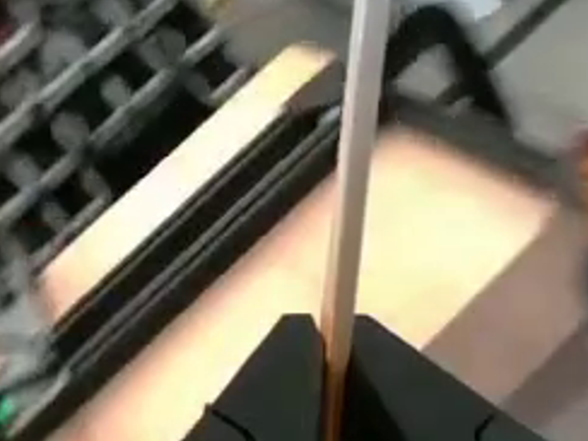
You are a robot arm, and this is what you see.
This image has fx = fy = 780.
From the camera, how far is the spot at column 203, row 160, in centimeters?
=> 62.5
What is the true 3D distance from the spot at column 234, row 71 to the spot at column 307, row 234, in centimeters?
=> 179.7
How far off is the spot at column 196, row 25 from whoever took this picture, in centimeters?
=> 216.2
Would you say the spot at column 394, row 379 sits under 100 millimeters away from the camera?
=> yes
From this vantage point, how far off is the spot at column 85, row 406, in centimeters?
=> 51.5
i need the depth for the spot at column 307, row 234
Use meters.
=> 0.513
